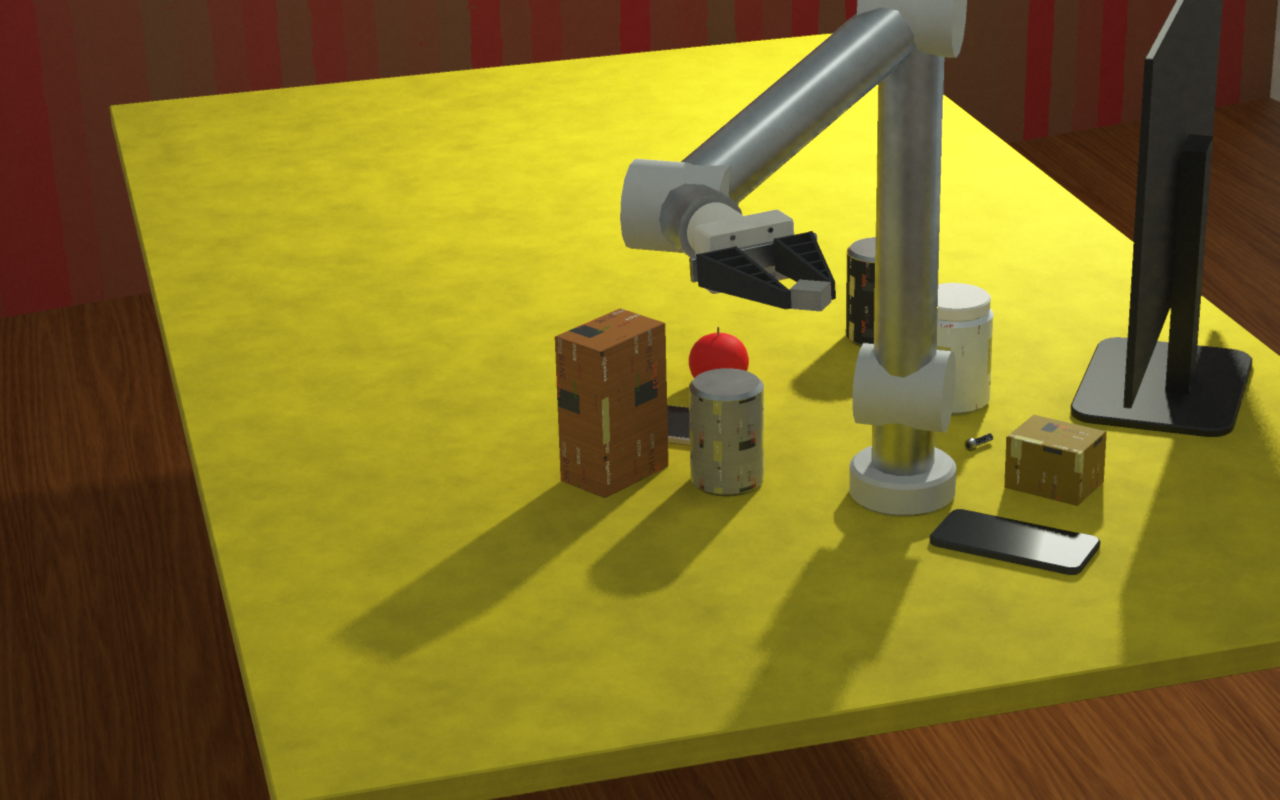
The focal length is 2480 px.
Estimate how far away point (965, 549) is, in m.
2.34
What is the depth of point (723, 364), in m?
2.67
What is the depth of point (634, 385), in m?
2.46
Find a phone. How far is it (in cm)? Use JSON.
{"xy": [1015, 541], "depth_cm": 234.6}
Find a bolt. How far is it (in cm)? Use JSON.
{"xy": [977, 441], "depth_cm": 254.7}
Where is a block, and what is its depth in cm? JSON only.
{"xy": [810, 295], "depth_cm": 193.8}
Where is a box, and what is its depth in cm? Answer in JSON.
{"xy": [1055, 459], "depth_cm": 242.2}
